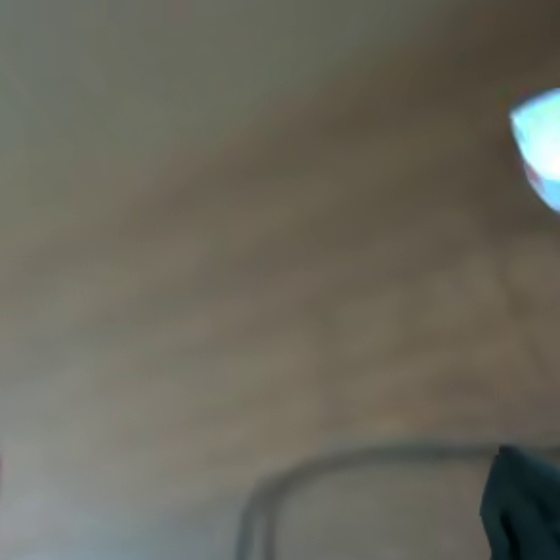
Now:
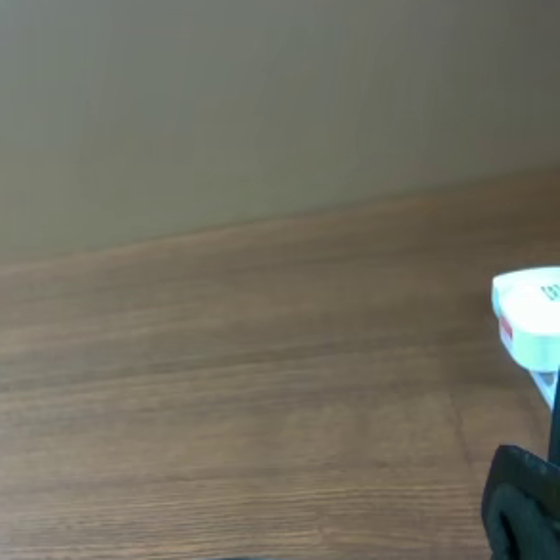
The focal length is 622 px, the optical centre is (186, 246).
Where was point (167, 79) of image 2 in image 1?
[133, 0]
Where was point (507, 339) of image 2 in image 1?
[536, 184]
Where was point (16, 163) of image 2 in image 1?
[17, 129]
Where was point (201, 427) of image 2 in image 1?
[269, 341]
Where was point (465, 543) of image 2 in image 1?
[531, 403]
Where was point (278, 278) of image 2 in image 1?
[301, 169]
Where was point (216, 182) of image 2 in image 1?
[215, 86]
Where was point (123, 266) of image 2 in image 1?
[151, 196]
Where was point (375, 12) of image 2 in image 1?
out of view
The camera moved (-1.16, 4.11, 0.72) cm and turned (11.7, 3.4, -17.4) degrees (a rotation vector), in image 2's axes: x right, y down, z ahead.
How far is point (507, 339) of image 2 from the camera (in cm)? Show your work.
Match in image 1: (536, 184)
Lens distortion: small
Without the rotation = (536, 184) rotated by (-11.7, -3.4, 17.4) degrees = (478, 410)
Parallax in y = 410 − 339 = 71 px
Pixels from centre = 410 − 246 = 164 px
Depth = (focal length × move down − pixels from centre × move ahead) / parallax = (622 × 4.11 − 164 × 0.72) / 71 = (2556.42 − 118.08) / 71 = 2438.34 / 71 = 34.3 cm
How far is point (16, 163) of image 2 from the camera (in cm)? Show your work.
Match in image 1: (17, 129)
Lens distortion: small
Without the rotation = (17, 129) rotated by (-11.7, -3.4, 17.4) degrees = (6, 205)
Parallax in y = 205 − 163 = 42 px
Pixels from centre = 205 − 246 = -41 px
Depth = (focal length × move down − pixels from centre × move ahead) / parallax = (622 × 4.11 − (-41) × 0.72) / 42 = (2556.42 − (-29.52)) / 42 = 2585.94 / 42 = 61.6 cm
